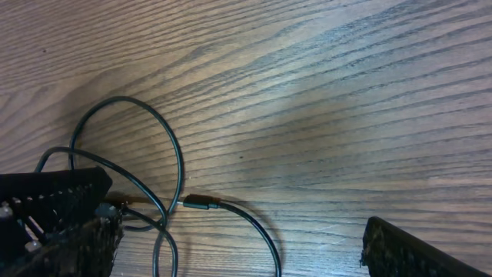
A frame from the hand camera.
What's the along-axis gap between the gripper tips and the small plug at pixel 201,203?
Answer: 0.099 meters
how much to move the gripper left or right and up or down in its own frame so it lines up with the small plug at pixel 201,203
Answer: Left by 0.037 meters; down by 0.069 meters
